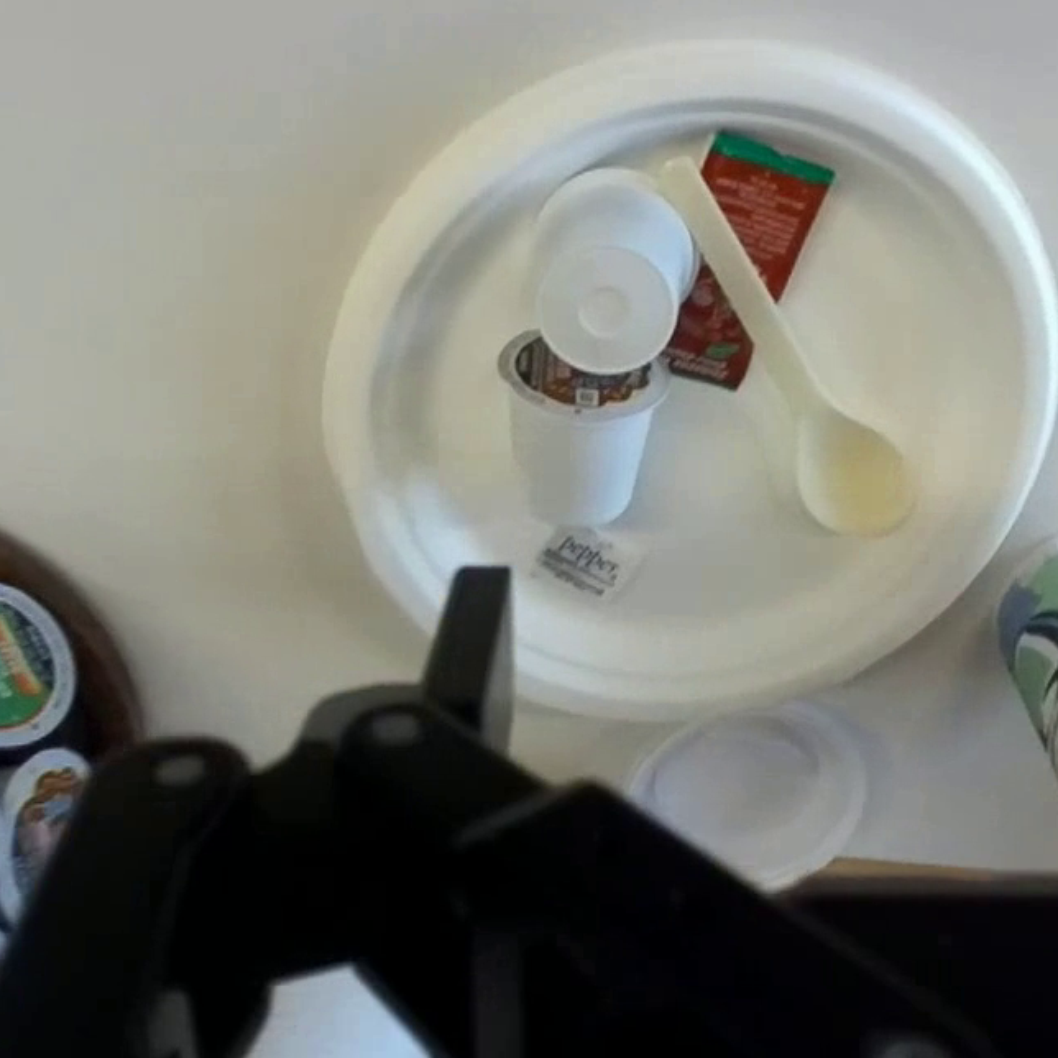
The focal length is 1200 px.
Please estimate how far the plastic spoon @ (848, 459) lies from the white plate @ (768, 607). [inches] 2.4
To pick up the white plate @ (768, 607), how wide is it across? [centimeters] 22.2
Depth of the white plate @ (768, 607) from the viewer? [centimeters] 41.7
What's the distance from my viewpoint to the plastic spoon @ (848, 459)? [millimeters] 391
